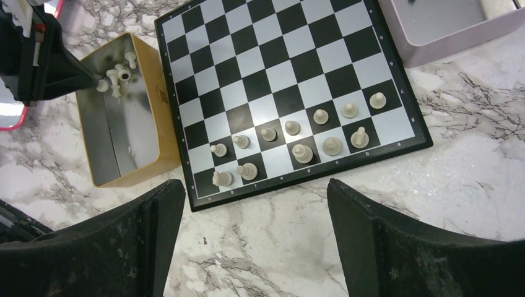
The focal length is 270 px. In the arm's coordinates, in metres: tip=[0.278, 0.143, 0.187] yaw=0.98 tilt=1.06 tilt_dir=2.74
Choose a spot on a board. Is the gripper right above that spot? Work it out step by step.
Board: at (270, 60)
Spot straight below the gripper: (308, 188)
Offset right in the picture: about -0.035 m
Offset up in the picture: about 0.153 m
Picture right, in the arm's axes = (cos(yaw), sin(yaw)) = (cos(0.98), sin(0.98)) = (0.557, 0.830)
Picture up, in the arm's axes = (-sin(yaw), cos(yaw)) = (-0.830, 0.557)
Move = offset right * picture right + offset up * picture up = -0.035 * (0.557, 0.830) + 0.153 * (-0.830, 0.557) = (-0.146, 0.056) m
Target = tip + move = (0.278, 0.143) + (-0.146, 0.056) = (0.132, 0.199) m
Distance to move = sqrt((-0.146)^2 + 0.056^2) = 0.156 m
Lined up (within 0.02 m)? 0.156 >= 0.02, so no
